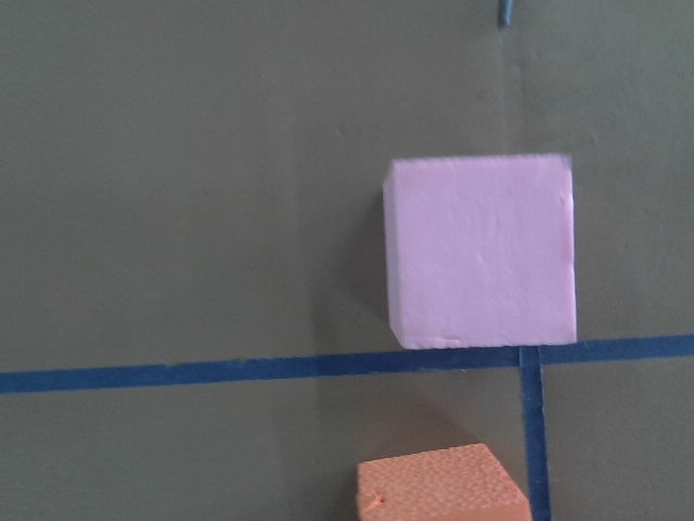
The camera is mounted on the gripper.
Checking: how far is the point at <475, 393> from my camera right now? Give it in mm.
230 millimetres.
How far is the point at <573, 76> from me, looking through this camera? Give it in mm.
229 millimetres.
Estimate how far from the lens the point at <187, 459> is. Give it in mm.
232 millimetres.
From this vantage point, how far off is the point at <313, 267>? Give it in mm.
230 millimetres.
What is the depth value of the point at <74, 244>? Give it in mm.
232 millimetres.
